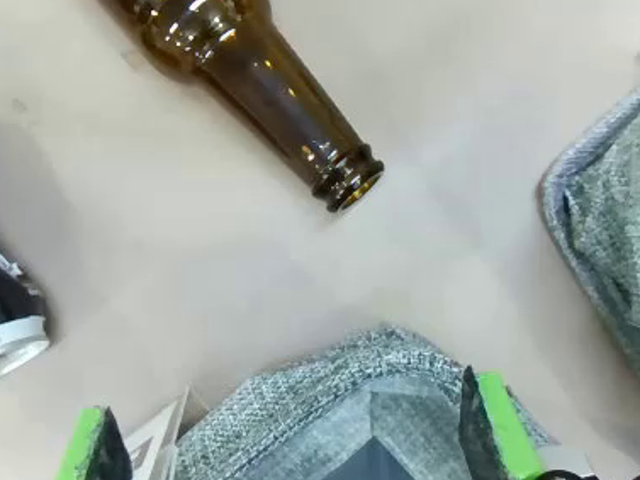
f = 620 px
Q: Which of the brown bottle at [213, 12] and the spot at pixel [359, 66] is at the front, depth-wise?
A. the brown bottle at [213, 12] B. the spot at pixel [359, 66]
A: A
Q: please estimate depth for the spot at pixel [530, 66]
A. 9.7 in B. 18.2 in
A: A
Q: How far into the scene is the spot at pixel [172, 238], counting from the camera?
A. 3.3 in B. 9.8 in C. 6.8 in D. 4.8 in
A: B
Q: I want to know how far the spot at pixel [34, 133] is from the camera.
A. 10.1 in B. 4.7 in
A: A
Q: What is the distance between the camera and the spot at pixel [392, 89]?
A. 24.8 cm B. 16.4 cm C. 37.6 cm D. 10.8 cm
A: A
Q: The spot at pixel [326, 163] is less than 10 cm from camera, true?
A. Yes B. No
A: B
